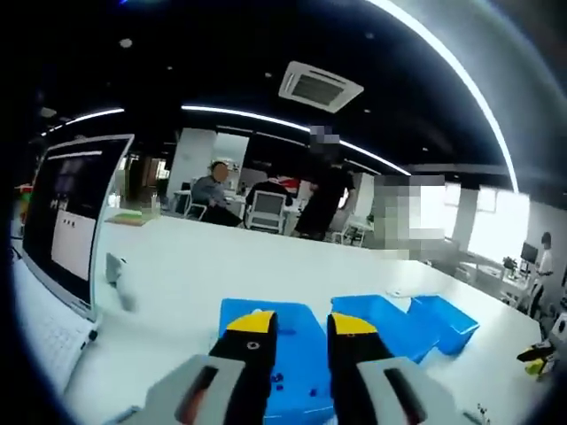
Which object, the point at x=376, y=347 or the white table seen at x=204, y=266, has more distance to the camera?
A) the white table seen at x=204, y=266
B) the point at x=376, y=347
A)
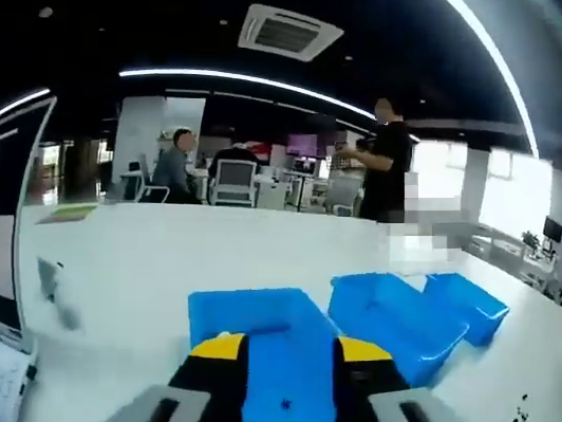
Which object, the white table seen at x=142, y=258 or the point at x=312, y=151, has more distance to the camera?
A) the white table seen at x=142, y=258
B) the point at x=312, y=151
B)
